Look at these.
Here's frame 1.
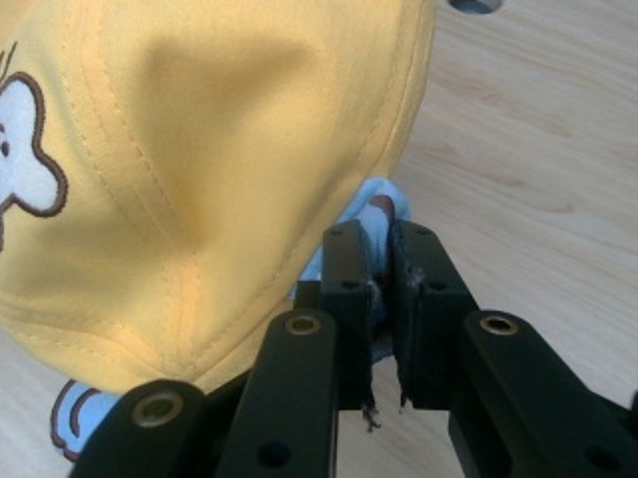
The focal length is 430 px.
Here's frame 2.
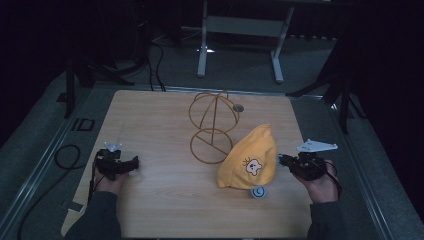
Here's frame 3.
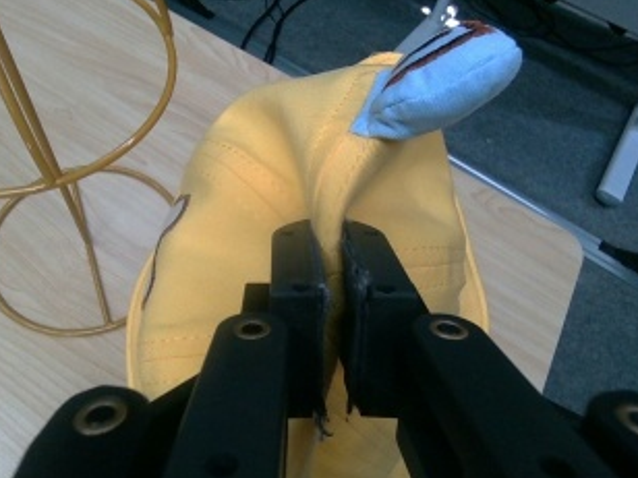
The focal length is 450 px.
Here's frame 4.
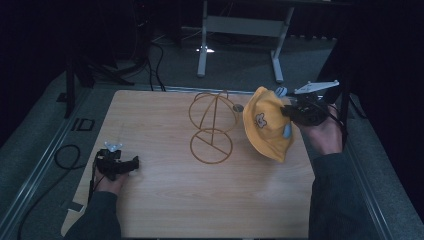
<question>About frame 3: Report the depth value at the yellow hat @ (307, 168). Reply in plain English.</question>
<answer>Looks like 12.3 cm.</answer>
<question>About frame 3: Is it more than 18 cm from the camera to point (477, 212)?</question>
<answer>yep</answer>
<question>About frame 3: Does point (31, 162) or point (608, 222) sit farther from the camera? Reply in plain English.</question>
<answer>Point (608, 222) lies farther out.</answer>
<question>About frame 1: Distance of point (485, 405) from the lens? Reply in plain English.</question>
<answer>It's roughly 6.1 cm from the lens.</answer>
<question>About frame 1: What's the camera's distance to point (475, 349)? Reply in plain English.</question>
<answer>About 6.6 cm from the camera.</answer>
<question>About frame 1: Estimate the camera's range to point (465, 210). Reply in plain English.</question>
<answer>Maybe 26.4 cm.</answer>
